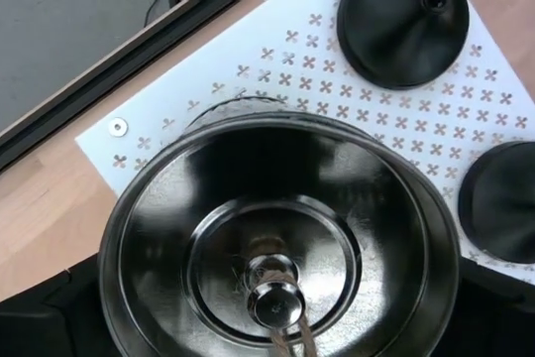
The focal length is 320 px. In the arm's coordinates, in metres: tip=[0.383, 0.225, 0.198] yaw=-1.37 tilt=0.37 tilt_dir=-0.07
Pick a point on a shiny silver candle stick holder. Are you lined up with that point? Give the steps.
Shiny silver candle stick holder: at (276, 305)
Spot straight below the gripper: (255, 237)
Gap right in the picture ≈ -0.004 m
Gap up in the picture ≈ -0.005 m
Picture right, in the arm's axes = (cos(yaw), sin(yaw)) = (cos(-1.37), sin(-1.37)) = (0.199, -0.980)
Picture up, in the arm's axes = (-sin(yaw), cos(yaw)) = (0.980, 0.199)
Move = gap right × picture right + gap up × picture up = -0.004 × (0.199, -0.980) + (-0.005) × (0.980, 0.199) = (-0.006, 0.003) m
Goal = tip + move = (0.383, 0.225) + (-0.006, 0.003) = (0.377, 0.228) m
Distance to move = √((-0.006)² + 0.003²) = 0.007 m
Lined up (within 0.02 m)? 0.007 < 0.02, so yes
